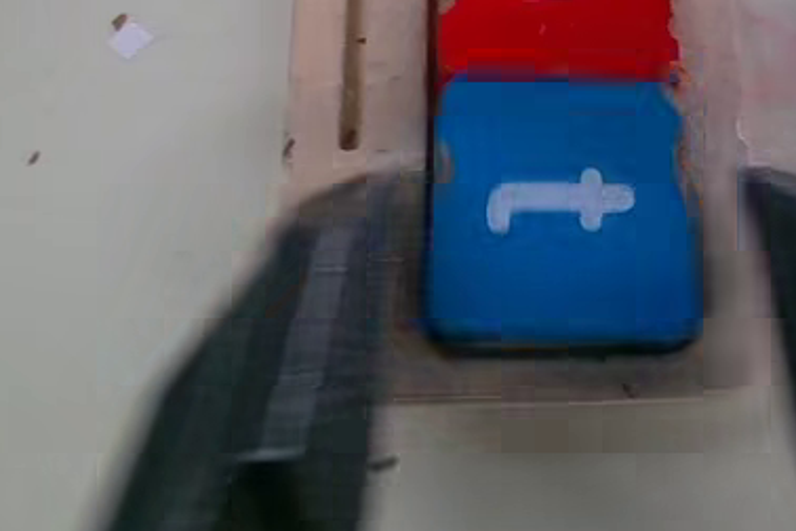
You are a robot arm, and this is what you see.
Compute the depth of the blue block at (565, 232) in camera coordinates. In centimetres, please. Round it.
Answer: About 9 centimetres
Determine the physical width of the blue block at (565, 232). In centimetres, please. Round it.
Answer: About 3 centimetres
